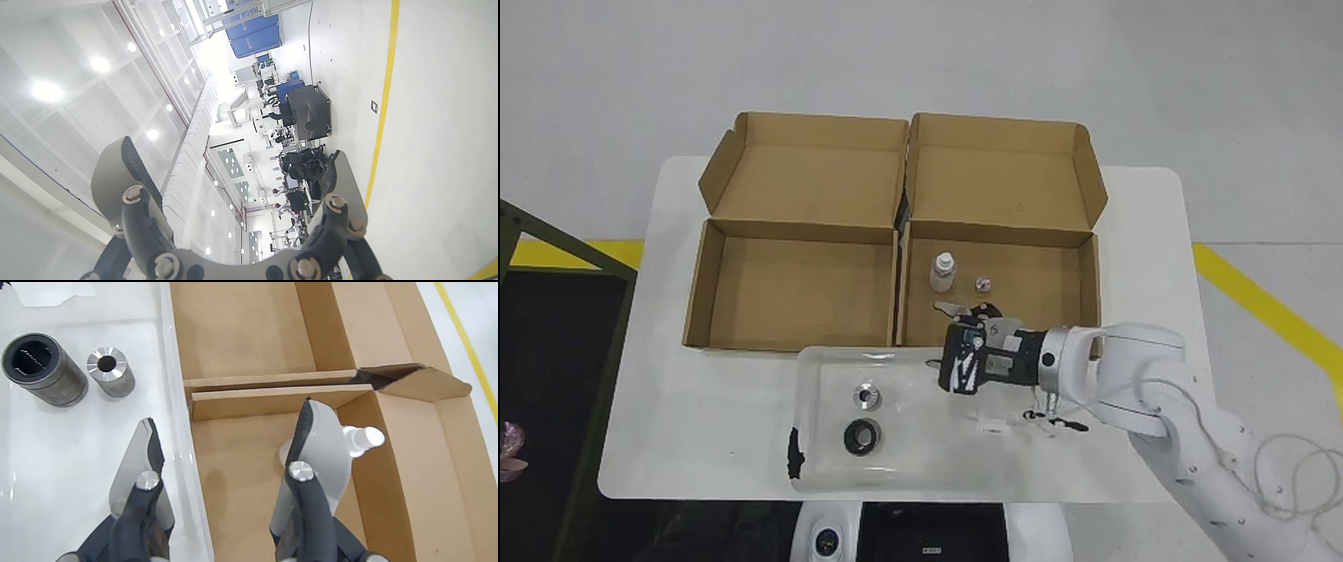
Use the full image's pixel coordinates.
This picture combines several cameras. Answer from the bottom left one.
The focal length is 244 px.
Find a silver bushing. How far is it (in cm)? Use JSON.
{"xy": [111, 372], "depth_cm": 24.0}
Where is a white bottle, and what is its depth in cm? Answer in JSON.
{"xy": [362, 438], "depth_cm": 17.8}
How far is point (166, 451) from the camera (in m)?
0.282
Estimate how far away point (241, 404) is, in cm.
26.5
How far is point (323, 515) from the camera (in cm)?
7.4
